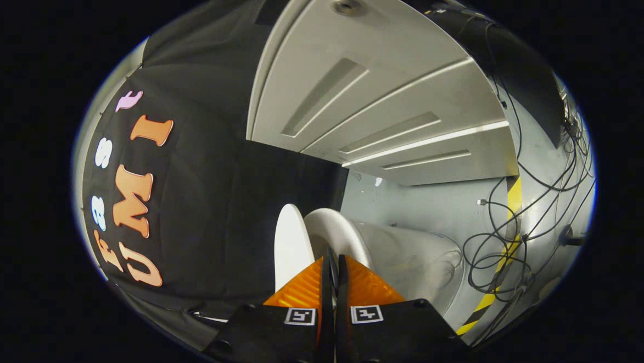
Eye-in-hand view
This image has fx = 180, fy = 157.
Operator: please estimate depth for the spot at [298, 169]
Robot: 107.3 cm
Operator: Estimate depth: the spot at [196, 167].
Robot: 77.6 cm
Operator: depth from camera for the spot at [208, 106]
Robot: 76.3 cm
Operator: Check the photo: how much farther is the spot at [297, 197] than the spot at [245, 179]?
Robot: 17.6 cm
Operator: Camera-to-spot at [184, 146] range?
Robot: 72.9 cm
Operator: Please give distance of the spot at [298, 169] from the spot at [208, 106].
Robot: 70.0 cm
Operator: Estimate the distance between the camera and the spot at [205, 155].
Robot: 79.5 cm
